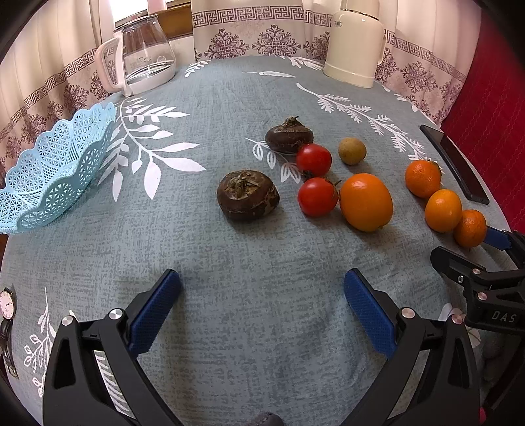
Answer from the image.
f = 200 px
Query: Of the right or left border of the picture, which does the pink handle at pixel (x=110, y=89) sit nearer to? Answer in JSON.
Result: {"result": "left"}
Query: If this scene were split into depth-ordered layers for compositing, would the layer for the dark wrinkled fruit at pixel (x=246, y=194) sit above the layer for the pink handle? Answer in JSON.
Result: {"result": "yes"}
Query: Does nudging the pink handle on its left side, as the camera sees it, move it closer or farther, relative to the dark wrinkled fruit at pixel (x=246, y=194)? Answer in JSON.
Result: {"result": "closer"}
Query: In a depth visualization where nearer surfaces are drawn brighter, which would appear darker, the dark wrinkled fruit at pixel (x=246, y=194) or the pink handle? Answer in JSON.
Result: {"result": "the pink handle"}
